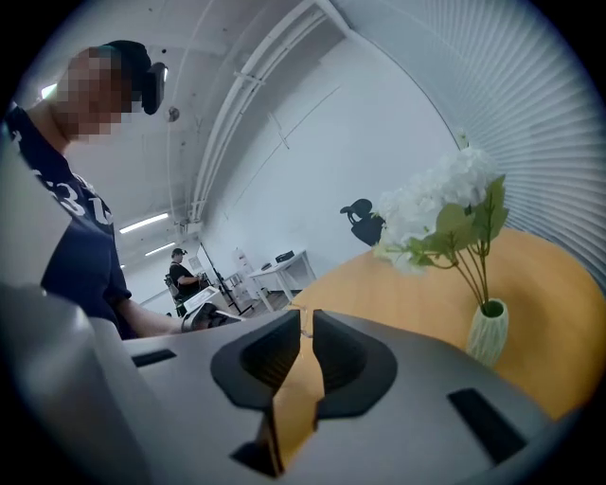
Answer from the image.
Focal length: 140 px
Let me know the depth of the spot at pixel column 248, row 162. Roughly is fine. 2.0 m.
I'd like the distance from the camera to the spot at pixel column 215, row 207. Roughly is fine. 3.2 m.
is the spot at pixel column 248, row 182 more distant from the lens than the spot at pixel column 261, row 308 No.
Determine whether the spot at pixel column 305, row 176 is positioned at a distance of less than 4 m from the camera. Yes.
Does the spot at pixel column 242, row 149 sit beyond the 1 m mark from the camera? Yes.
